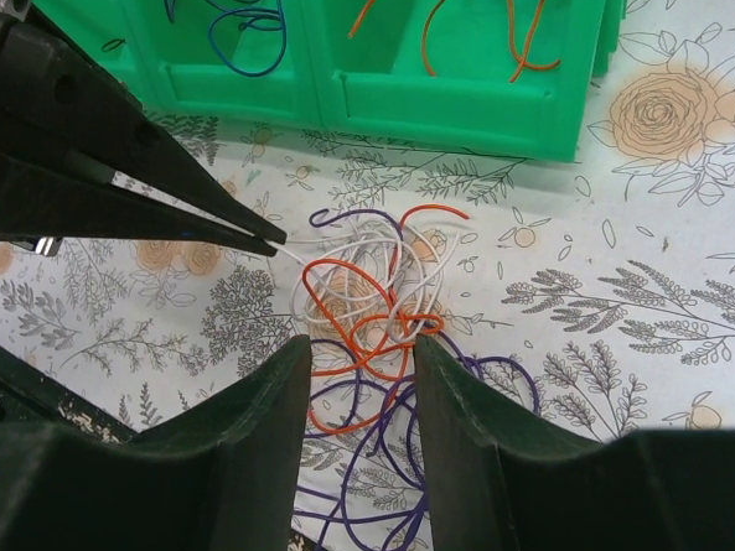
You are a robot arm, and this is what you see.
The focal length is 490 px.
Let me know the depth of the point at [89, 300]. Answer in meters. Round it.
About 0.34 meters from the camera.
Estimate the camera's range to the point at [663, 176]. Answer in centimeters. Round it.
20 centimeters, roughly.
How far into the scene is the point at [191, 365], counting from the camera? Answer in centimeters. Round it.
I'd estimate 29 centimeters.
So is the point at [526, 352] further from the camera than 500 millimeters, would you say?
no
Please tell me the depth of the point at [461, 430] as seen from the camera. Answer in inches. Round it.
It's about 3 inches away.
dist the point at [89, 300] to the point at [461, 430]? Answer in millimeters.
It's about 332 millimeters.
